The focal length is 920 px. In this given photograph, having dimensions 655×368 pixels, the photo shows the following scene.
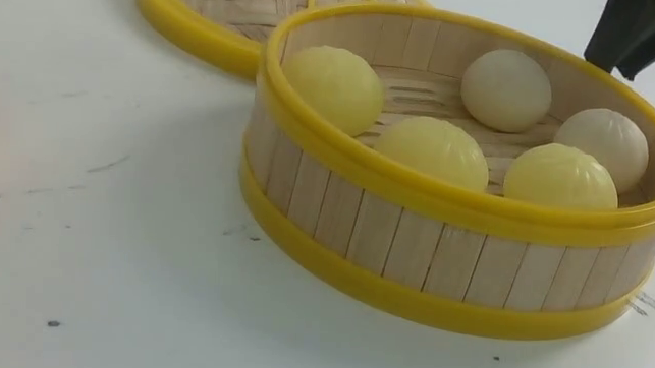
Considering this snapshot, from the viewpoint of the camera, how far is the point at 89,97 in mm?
496

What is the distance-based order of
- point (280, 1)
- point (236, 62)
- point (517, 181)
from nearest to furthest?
point (517, 181) → point (236, 62) → point (280, 1)

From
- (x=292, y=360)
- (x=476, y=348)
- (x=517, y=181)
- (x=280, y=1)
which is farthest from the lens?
(x=280, y=1)

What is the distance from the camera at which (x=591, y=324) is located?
415mm

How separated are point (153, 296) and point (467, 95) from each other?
0.770ft

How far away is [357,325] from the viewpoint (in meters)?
0.384

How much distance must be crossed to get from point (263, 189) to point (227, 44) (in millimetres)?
151

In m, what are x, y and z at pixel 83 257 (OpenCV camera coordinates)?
(-0.099, 0.030, 0.384)

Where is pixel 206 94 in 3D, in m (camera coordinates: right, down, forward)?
(-0.068, -0.050, 0.532)

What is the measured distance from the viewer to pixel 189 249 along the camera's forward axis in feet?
1.326

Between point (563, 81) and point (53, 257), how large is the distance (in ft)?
1.015

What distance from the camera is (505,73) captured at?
50.8cm

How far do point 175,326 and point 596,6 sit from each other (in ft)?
2.125

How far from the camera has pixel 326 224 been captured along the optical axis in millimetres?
400

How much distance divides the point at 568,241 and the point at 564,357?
0.187ft

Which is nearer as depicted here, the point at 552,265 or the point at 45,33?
the point at 552,265

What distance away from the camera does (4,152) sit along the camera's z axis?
0.434 meters

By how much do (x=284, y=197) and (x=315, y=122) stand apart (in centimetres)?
4.2

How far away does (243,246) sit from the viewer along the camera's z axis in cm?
41.5

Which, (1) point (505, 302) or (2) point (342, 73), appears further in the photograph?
(2) point (342, 73)

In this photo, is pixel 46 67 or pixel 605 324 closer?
pixel 605 324

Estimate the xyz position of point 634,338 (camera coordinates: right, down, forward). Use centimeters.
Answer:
(14.5, 7.3, 42.2)

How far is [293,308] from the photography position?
0.386 metres
